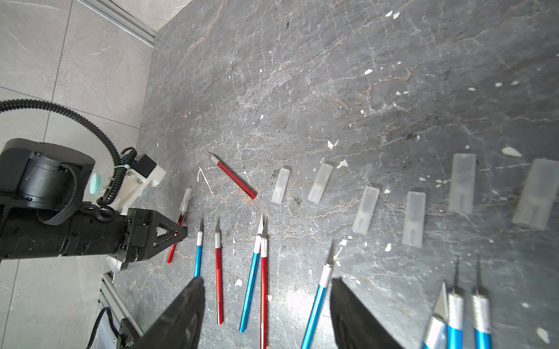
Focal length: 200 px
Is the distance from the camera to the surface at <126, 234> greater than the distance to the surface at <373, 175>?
yep
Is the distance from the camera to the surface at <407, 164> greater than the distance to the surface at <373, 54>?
nope
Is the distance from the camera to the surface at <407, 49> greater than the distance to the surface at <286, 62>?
nope
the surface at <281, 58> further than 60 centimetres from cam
nope
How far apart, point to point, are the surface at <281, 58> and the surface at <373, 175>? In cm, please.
19.4
